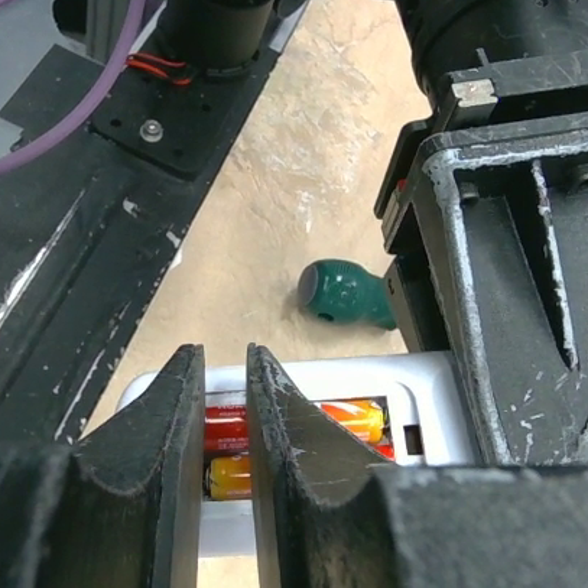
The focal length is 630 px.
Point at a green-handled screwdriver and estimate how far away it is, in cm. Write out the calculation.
Position in the image: (340, 291)
Opposite edges: (344, 322), (352, 263)
Size in pixels = √((352 - 344)² + (322 - 263)²) = 60 px
Physical size ≈ 3.0 cm
Depth = focal length · physical size / size in pixels = 630 · 3.0 / 60 = 31.5 cm
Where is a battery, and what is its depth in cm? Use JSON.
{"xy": [357, 413], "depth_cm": 14.5}
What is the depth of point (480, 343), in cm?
13.7
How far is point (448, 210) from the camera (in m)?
0.140
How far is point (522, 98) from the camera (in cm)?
14.7
